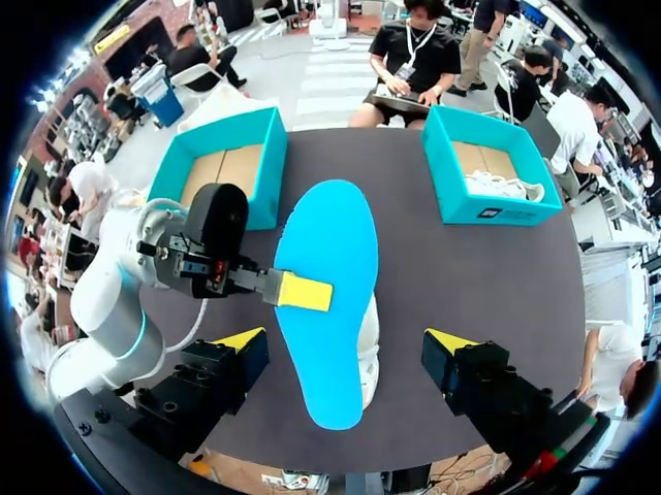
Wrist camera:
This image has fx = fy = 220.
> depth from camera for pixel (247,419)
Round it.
The depth is 15 in.
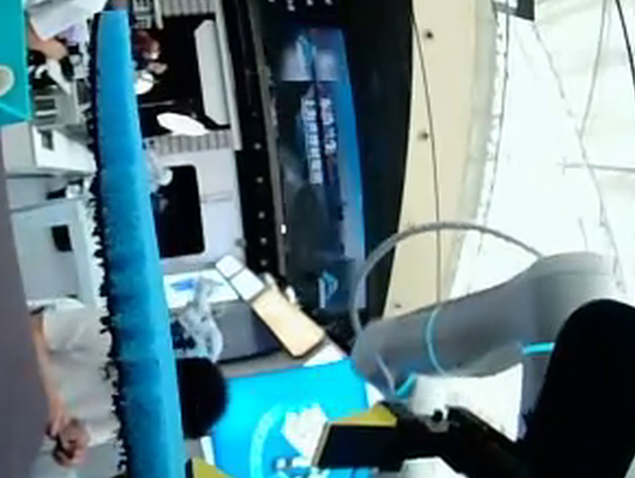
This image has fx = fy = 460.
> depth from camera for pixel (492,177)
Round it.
The depth is 210 in.
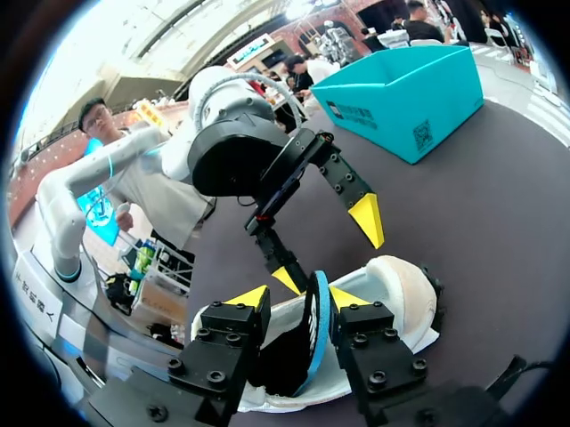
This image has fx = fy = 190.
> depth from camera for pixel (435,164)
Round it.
The depth is 9 in.
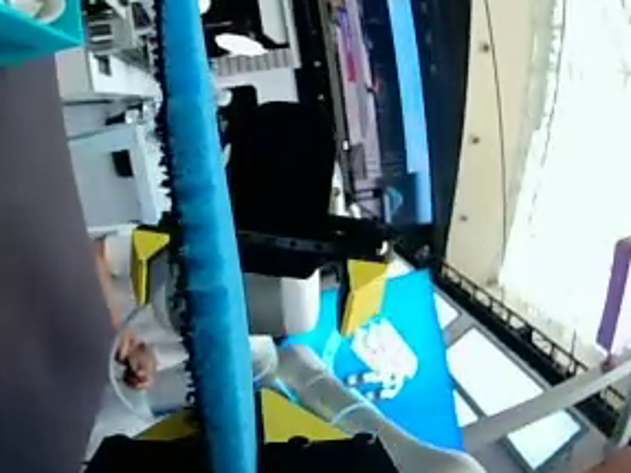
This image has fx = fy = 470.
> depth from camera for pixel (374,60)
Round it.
The depth is 260 in.
